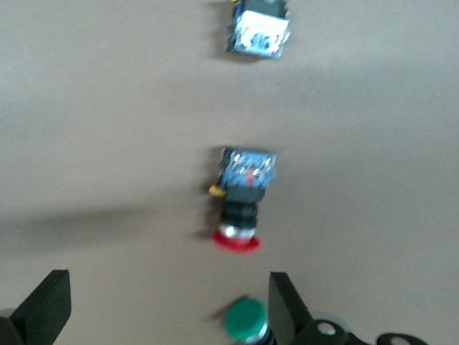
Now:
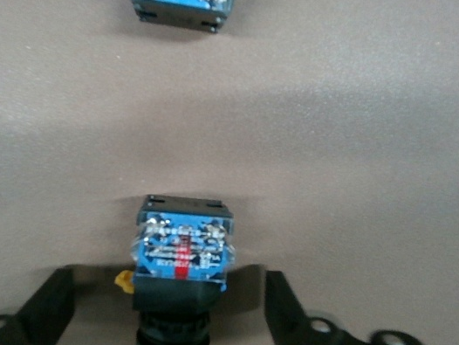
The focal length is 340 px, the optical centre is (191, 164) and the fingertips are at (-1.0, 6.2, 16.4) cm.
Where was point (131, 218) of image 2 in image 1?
[216, 157]
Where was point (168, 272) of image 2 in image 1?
[243, 182]
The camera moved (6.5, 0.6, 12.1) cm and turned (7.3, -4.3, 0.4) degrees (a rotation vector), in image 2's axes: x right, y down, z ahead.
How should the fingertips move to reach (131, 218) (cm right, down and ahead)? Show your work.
Match in image 1: (216, 157)
Lens distortion: small
With the camera's turn undone = (216, 157) rotated by (-7.3, 4.3, -0.4) degrees = (242, 200)
Shift in x = 242 − 131 = 111 px
Pixels from centre = 242 − 191 = 51 px
Depth = (focal length × move right − pixels from centre × move ahead) ÷ shift = (340 × 6.5 − 51 × 12.1) ÷ 111 = (2210 − 617.1) ÷ 111 = 1592.9 ÷ 111 = 14.4 cm
Right of the camera = (x − centre x) × depth ÷ focal length = (131 − 191) × 14.4 ÷ 340 = -2.5 cm
Down from the camera = (y − centre y) × depth ÷ focal length = (218 − 164) × 14.4 ÷ 340 = 2.3 cm
Offset = (right, down, depth) − fingertips = (-2.5, 2.3, 14.4) − (-1.0, 6.2, 16.4) = (-1.5, -3.9, -2.0) cm
If I closed now, would that point be between the fingertips? no
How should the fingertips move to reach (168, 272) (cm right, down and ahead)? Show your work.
Match in image 1: (243, 182)
Lens distortion: small
With the camera's turn undone = (243, 182) rotated by (-7.3, 4.3, -0.4) degrees = (271, 226)
Shift in x = 271 − 168 = 103 px
Pixels from centre = 271 − 191 = 80 px
Depth = (focal length × move right − pixels from centre × move ahead) ÷ shift = (340 × 6.5 − 80 × 12.1) ÷ 103 = (2210 − 968) ÷ 103 = 1242 ÷ 103 = 12.1 cm
Right of the camera = (x − centre x) × depth ÷ focal length = (168 − 191) × 12.1 ÷ 340 = -0.8 cm
Down from the camera = (y − centre y) × depth ÷ focal length = (272 − 164) × 12.1 ÷ 340 = 3.8 cm
Offset = (right, down, depth) − fingertips = (-0.8, 3.8, 12.1) − (-1.0, 6.2, 16.4) = (0.2, -2.4, -4.3) cm
If I closed now, would that point be between the fingertips? no
